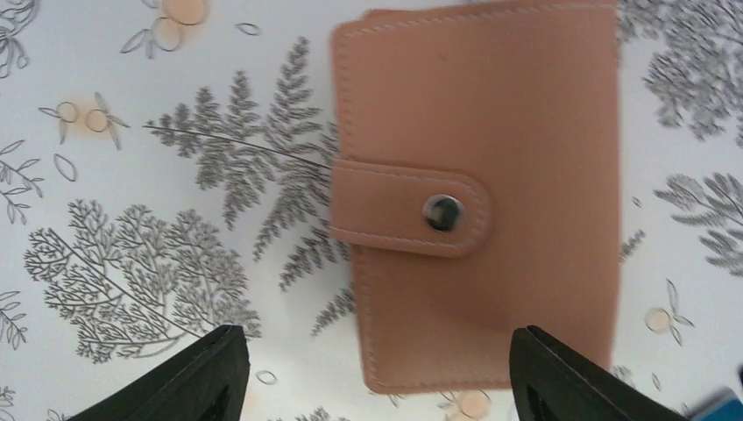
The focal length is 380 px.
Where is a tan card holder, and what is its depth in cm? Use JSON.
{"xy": [477, 194], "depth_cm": 9.9}
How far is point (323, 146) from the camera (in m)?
0.116
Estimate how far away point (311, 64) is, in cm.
11.4
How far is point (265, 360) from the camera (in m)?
0.123
